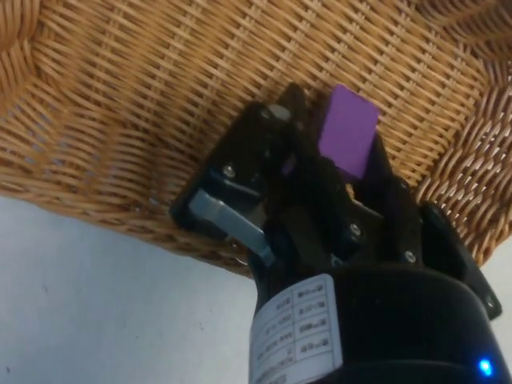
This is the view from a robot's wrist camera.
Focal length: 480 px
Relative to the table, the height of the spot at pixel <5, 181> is 0.06 metres.
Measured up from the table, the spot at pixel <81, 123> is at 0.02 metres.
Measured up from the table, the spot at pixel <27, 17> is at 0.02 metres.
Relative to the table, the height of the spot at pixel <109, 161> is 0.03 metres.
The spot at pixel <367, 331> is 0.19 metres above the table.
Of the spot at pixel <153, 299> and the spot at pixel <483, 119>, the spot at pixel <483, 119> is higher.
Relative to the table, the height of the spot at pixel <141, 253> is 0.00 metres.
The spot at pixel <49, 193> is 0.06 metres above the table.
